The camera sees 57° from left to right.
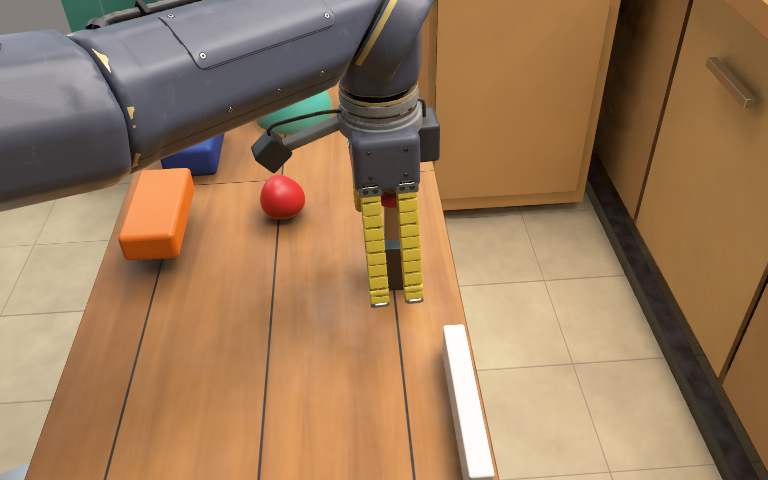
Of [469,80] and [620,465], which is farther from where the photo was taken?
[469,80]

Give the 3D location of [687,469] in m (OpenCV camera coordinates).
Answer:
(0.653, 0.494, 1.533)

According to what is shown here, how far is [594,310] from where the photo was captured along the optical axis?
74.73 inches

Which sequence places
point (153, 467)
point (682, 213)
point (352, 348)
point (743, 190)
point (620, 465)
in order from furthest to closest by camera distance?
point (682, 213) > point (620, 465) > point (743, 190) > point (352, 348) > point (153, 467)

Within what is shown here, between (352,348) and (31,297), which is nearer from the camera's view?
(352,348)

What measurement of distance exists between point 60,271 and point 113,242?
138.9 centimetres

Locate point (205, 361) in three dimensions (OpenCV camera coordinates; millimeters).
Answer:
(-175, 119, 696)

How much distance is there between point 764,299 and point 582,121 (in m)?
0.77

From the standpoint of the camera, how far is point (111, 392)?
2.201ft

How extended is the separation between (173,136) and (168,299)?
1.349 feet

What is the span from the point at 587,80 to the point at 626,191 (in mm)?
366

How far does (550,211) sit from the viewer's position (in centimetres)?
222.7

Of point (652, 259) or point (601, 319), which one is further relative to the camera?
point (652, 259)

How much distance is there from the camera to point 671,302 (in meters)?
1.91

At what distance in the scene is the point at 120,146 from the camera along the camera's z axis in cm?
35.8

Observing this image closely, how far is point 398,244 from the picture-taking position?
0.73 meters

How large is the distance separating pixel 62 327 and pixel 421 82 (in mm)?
1158

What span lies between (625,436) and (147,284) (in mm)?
1211

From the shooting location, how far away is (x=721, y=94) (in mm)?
1498

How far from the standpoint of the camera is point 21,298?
199.5 centimetres

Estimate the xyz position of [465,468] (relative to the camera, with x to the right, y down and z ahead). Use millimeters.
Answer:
(65, 183, 569)

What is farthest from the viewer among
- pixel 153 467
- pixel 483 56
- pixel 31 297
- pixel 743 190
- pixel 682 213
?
pixel 31 297

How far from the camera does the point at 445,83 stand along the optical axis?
6.157 ft
